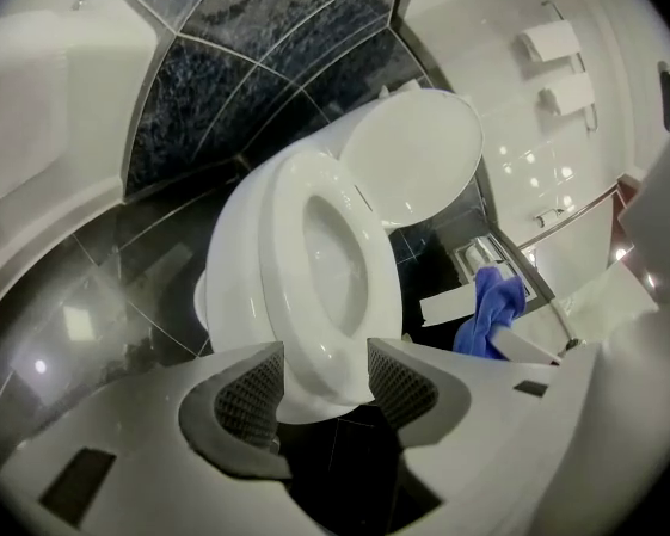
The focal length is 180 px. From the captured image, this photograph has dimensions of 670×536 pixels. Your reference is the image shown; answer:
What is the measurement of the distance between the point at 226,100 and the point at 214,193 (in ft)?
1.10

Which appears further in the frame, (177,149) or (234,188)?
(234,188)

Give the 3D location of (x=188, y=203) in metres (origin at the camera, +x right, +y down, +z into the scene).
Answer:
(-0.464, -0.196, 0.446)

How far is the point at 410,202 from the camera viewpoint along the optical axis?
486 millimetres

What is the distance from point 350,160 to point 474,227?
58.8cm

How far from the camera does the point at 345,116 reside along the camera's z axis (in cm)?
43.0

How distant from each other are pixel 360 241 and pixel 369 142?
0.846ft

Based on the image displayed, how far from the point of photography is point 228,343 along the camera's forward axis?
127 millimetres

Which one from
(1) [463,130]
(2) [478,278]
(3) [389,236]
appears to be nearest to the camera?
(2) [478,278]

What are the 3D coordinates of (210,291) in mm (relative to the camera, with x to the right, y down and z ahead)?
(-104, 22, 133)

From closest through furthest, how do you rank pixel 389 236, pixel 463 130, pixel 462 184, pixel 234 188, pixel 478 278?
pixel 478 278 < pixel 463 130 < pixel 462 184 < pixel 234 188 < pixel 389 236

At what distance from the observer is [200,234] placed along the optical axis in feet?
1.52

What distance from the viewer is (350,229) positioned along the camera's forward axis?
1.419 ft

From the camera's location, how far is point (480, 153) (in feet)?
1.30

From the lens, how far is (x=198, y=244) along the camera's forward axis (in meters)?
0.45

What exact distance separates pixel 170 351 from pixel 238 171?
28.66 inches

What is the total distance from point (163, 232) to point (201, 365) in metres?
0.52

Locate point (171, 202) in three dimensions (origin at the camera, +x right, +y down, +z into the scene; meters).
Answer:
(-0.486, -0.187, 0.397)

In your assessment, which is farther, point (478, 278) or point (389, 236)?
point (389, 236)

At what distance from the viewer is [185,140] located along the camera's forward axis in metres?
0.30

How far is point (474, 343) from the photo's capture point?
149 millimetres

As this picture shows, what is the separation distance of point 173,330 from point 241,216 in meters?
0.40

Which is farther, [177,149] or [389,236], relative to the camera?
[389,236]
